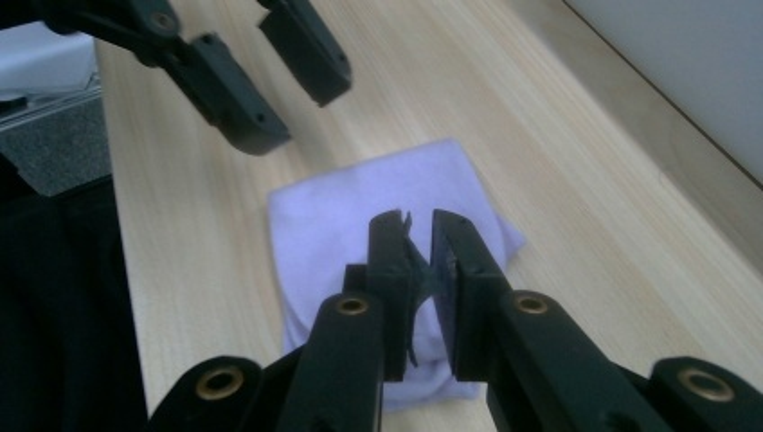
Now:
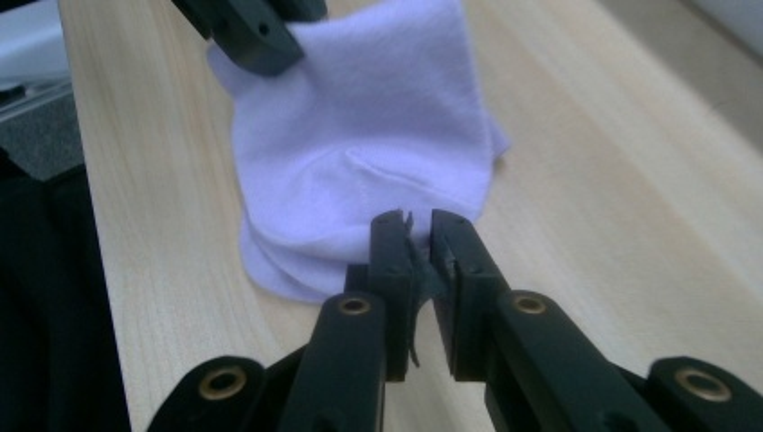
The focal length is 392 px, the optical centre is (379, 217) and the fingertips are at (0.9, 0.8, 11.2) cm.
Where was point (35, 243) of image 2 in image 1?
[50, 261]
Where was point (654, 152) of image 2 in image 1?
[612, 205]
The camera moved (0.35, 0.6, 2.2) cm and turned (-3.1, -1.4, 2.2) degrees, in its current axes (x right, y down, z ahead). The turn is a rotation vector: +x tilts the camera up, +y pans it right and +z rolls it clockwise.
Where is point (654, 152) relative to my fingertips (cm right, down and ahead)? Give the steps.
Match in image 1: (612, 205)
Lens distortion: small
Without the rotation = (612, 205) rotated by (3.1, 1.4, -2.2) degrees = (625, 174)
Shift in x = 625 - 654 = -29 px
Pixels from centre = 625 - 379 = 246 px
Depth = (focal length × move right - pixels from centre × move ahead) / shift = (392 × 0.35 - 246 × 2.2) / (-29) = (137.2 - 541.2) / (-29) = -404 / (-29) = 13.9 cm
Right of the camera = (x - centre x) × depth / focal length = (654 - 379) × 13.9 / 392 = 9.8 cm
Down from the camera = (y - centre y) × depth / focal length = (152 - 217) × 13.9 / 392 = -2.3 cm
Offset = (right, down, depth) - fingertips = (9.8, -2.3, 13.9) - (0.9, 0.8, 11.2) = (8.9, -3.1, 2.7) cm
Would closing now pinch that exact spot? no
